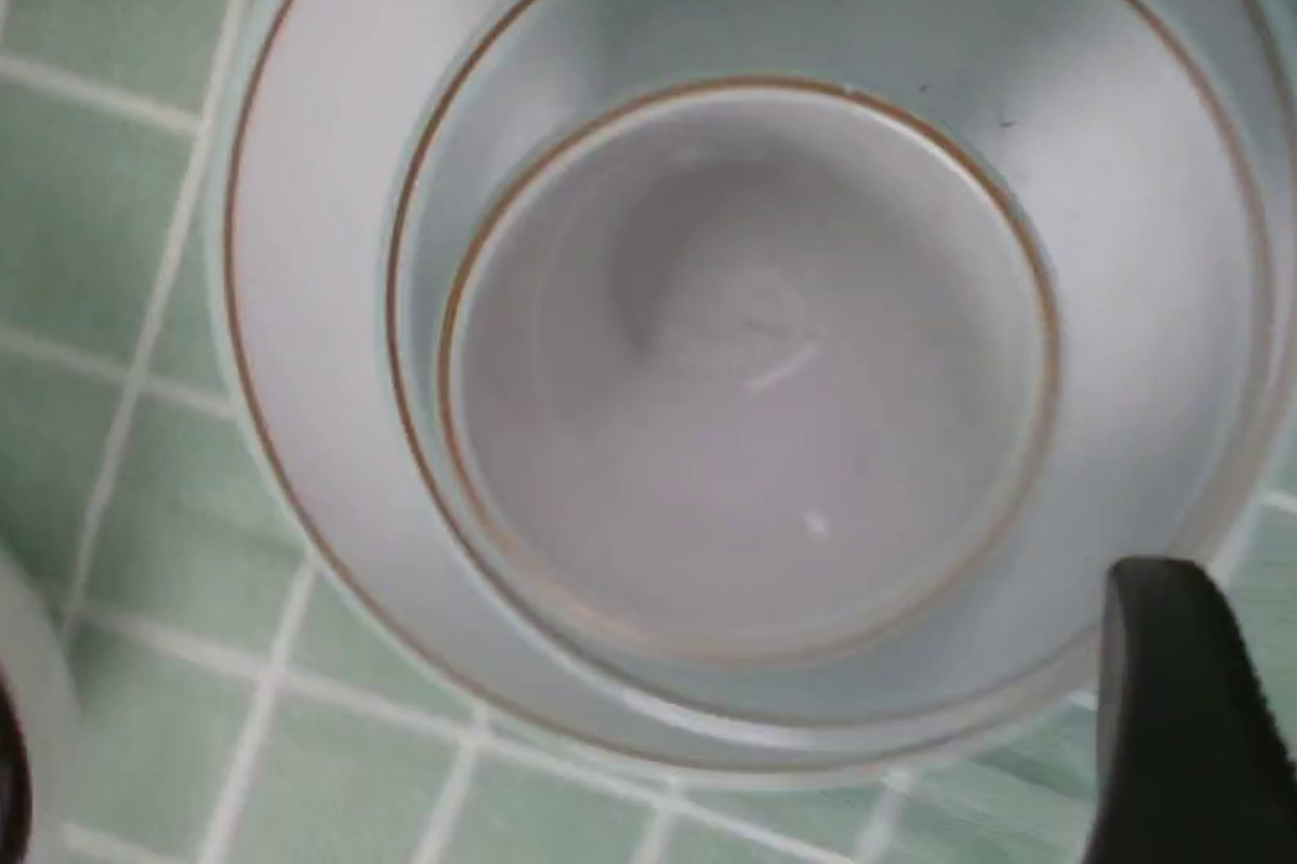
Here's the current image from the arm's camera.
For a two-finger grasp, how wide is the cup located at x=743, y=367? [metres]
Best guess: 0.102 metres.
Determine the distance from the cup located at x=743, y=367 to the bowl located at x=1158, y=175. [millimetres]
~76 millimetres
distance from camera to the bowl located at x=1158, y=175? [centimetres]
That's 23.0 centimetres.
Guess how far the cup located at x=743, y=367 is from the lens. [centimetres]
That's 24.5 centimetres.
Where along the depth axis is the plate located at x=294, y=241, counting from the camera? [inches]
I'd say 9.1 inches.
